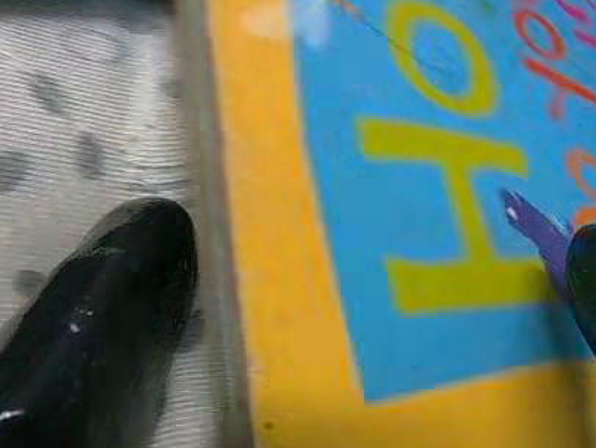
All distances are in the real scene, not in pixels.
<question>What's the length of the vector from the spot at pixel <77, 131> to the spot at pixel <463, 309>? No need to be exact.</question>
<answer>7 cm</answer>
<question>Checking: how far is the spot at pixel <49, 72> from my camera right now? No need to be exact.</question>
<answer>11 cm</answer>
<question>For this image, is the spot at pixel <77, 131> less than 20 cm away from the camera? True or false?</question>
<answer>True</answer>
